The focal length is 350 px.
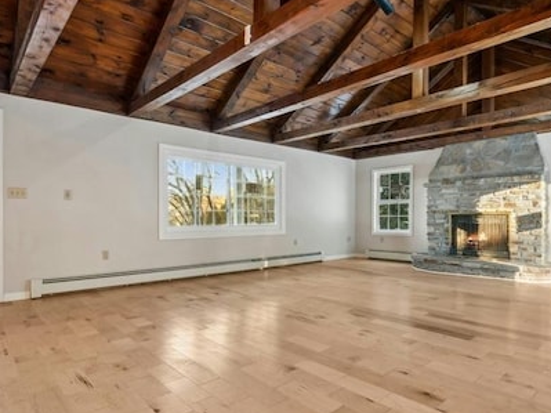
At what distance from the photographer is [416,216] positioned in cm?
713

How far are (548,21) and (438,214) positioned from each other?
451cm

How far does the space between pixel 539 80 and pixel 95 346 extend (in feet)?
15.7

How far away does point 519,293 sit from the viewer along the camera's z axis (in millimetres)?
4184

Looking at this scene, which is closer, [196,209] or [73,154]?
[73,154]

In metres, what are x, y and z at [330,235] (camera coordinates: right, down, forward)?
(1.26, 0.65, 7.67)

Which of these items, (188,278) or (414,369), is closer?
(414,369)

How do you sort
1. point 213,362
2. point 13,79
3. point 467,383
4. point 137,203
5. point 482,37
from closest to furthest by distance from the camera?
point 467,383 → point 213,362 → point 482,37 → point 13,79 → point 137,203

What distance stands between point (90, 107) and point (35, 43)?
165 cm

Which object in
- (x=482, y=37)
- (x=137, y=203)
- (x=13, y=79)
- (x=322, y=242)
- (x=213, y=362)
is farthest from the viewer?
(x=322, y=242)

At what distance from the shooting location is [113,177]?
497 cm

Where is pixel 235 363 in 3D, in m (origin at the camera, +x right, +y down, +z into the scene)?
(-0.25, 1.04, 2.32)

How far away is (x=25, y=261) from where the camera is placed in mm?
4339

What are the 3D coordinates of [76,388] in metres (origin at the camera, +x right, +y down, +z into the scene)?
(-1.11, 1.03, 2.06)

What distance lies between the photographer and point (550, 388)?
1.83 metres

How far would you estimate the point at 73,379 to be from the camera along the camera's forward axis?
7.19 feet

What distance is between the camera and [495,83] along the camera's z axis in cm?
377

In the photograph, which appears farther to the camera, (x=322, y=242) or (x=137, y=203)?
(x=322, y=242)

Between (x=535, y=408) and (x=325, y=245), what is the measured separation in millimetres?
5914

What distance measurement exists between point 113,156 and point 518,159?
6.28 metres

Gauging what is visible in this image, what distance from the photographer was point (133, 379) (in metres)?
2.15

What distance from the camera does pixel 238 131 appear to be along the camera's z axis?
618 cm

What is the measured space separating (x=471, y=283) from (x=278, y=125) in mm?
4206
